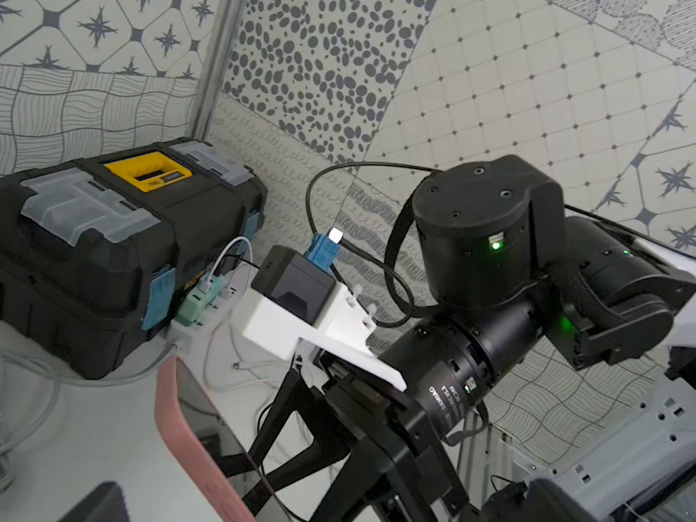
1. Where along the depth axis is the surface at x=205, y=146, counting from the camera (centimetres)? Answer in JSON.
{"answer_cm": 77.2}
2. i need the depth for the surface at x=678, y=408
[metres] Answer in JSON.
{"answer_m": 0.411}
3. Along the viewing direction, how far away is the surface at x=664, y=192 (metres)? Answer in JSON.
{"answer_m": 0.631}
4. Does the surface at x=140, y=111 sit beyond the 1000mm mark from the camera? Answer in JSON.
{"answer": false}
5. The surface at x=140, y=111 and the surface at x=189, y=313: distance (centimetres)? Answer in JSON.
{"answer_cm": 36.3}
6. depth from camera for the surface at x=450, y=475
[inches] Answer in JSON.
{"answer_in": 8.1}
